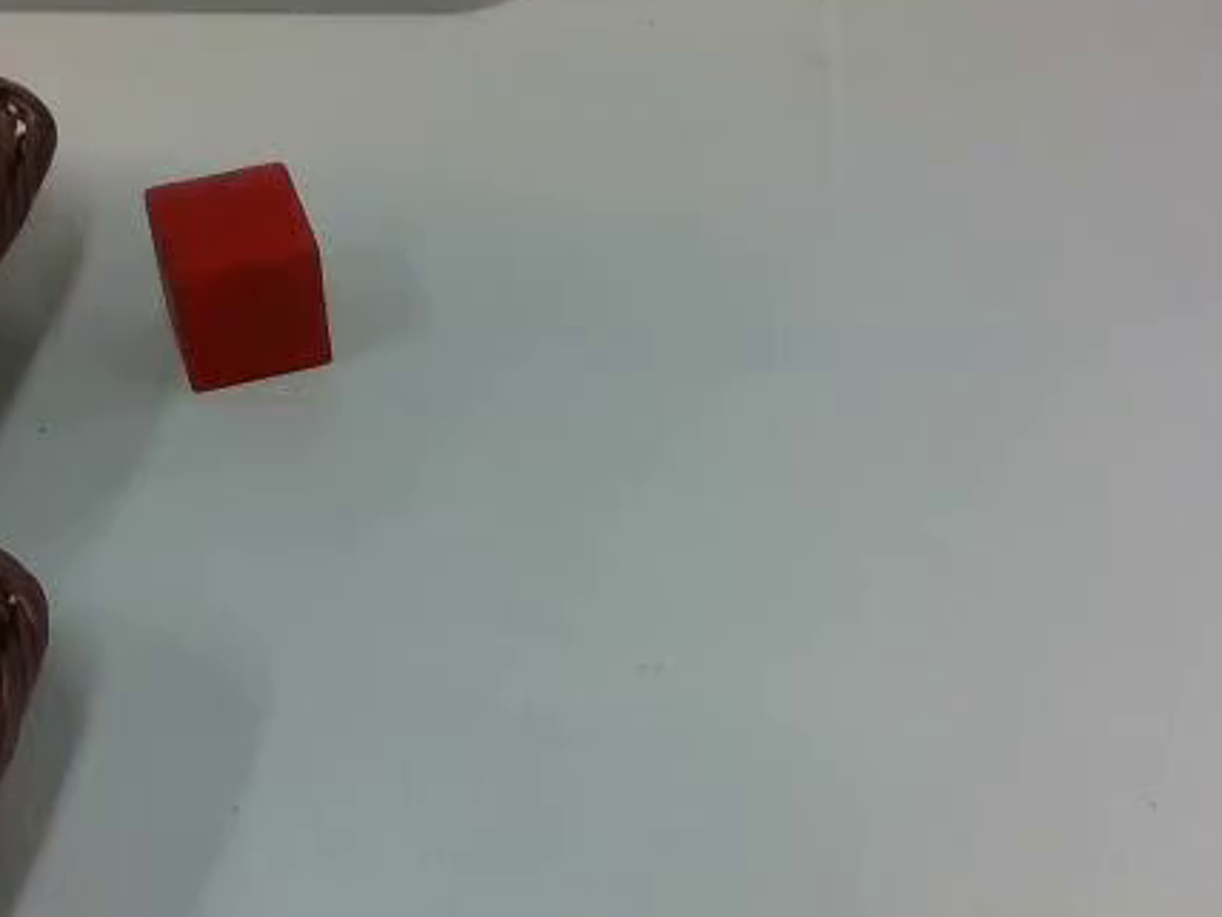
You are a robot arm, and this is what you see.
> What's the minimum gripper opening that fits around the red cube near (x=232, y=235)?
roughly 4.9 cm
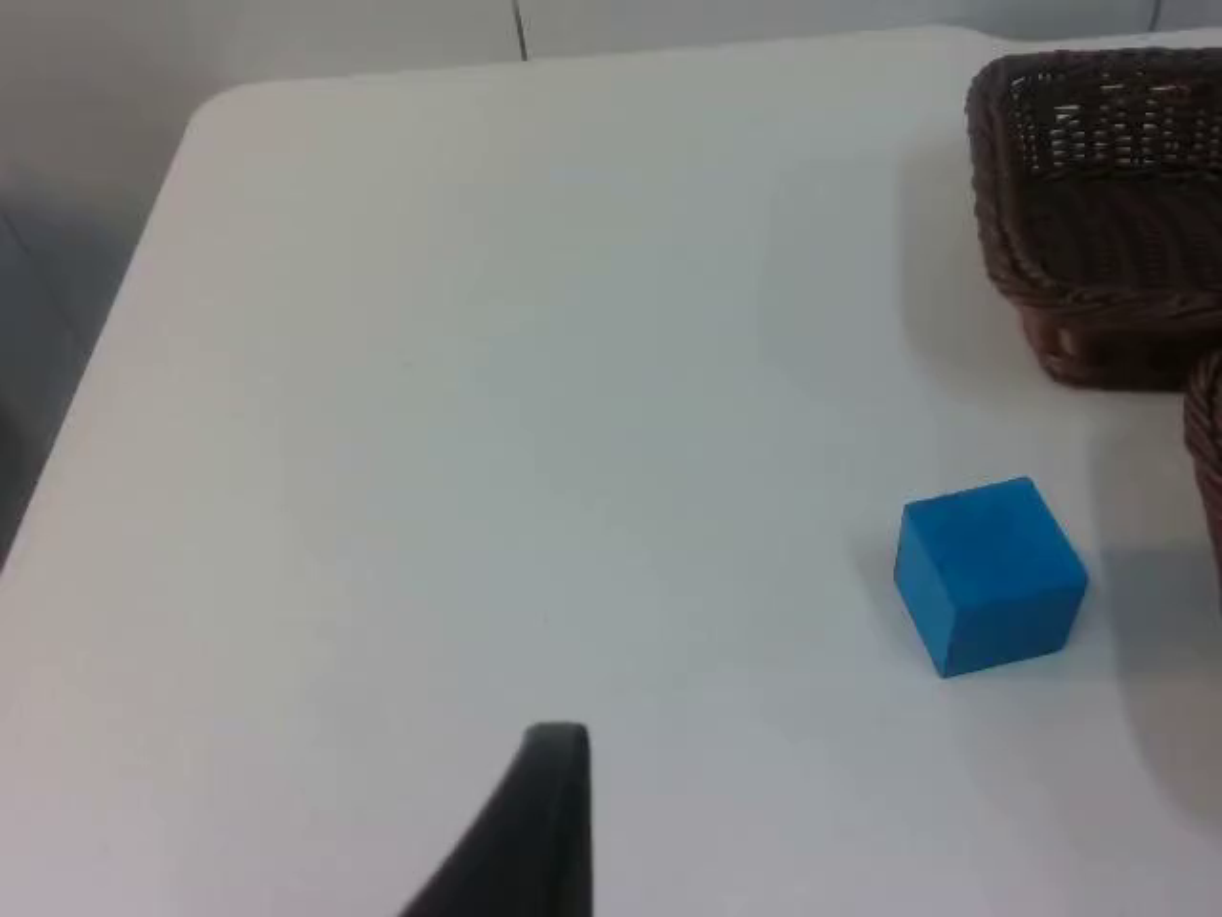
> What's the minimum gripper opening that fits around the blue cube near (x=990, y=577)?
roughly 6.7 cm
